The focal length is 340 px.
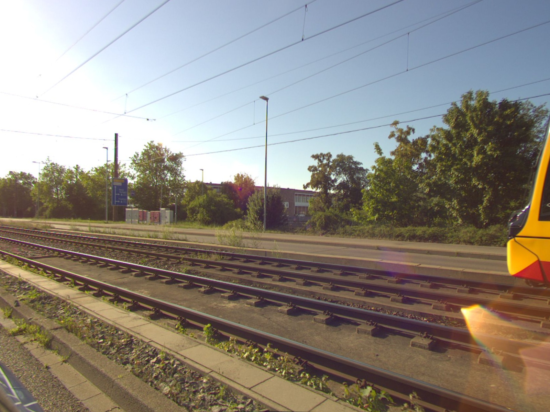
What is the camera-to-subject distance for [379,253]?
13.6 meters

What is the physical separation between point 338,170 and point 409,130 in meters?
14.7

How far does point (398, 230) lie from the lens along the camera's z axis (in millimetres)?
16571

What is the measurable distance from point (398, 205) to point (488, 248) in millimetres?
4369

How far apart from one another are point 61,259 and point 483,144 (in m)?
16.5

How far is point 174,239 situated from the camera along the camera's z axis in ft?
54.5

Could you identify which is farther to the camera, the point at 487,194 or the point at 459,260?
the point at 487,194

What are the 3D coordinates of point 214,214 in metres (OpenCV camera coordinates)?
(-5.52, 0.71, 31.12)

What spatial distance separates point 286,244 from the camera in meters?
17.4

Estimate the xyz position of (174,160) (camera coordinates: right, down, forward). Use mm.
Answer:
(-17813, -7813, 60612)

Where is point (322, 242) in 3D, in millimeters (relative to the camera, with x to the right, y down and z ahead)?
(2297, 1716, 16446)

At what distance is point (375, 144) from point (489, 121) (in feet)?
17.6

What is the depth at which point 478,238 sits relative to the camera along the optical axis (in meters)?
14.0

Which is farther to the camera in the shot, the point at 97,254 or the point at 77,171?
the point at 77,171

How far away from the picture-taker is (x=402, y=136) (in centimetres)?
2859

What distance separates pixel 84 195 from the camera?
7272 centimetres

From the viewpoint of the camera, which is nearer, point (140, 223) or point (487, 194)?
point (487, 194)

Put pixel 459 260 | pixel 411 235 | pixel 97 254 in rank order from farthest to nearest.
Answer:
pixel 411 235, pixel 97 254, pixel 459 260

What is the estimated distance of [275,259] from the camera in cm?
1122

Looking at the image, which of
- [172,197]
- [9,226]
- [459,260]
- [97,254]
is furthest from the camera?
[172,197]

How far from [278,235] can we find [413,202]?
7.80 m

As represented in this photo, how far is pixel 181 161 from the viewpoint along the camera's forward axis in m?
61.8

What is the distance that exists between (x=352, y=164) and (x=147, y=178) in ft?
130
